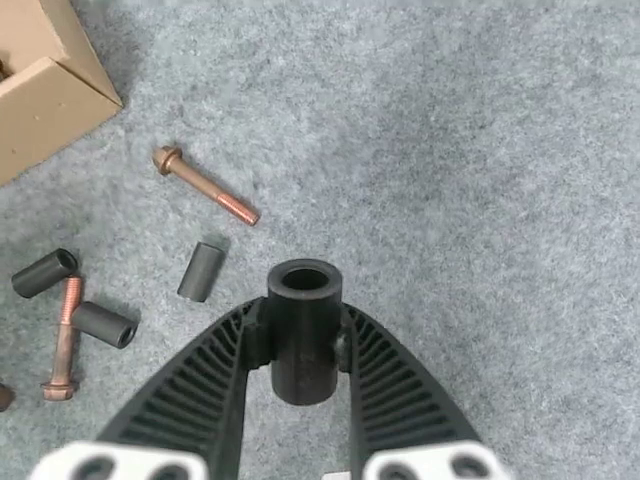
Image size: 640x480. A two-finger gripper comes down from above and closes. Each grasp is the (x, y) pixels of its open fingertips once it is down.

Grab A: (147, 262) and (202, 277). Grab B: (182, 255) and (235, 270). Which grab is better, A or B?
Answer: B

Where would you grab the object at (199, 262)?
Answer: [[177, 261], [233, 283]]

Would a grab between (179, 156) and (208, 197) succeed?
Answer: No

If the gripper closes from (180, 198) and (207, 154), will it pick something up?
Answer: Yes

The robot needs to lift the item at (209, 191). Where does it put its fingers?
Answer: [[197, 210], [223, 166]]

